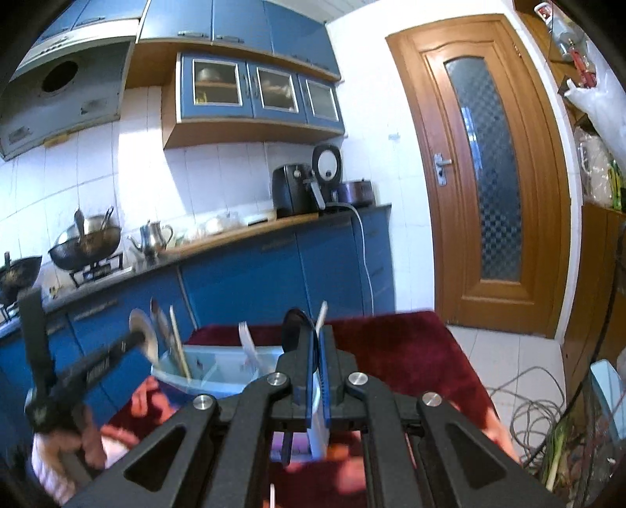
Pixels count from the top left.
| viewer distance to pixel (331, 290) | 110 cm |
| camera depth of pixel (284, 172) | 114 cm |
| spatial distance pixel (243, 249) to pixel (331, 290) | 48 cm |
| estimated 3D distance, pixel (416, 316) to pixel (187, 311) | 62 cm |
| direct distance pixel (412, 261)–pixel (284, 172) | 94 cm |
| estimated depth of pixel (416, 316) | 46 cm |
